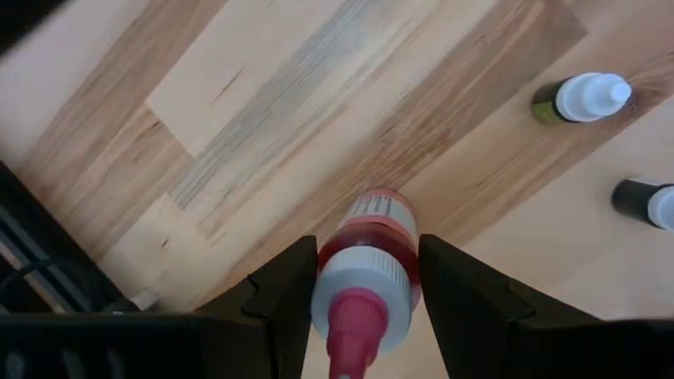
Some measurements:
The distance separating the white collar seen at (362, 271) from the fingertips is two centimetres.
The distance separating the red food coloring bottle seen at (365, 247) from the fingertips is one centimetre.
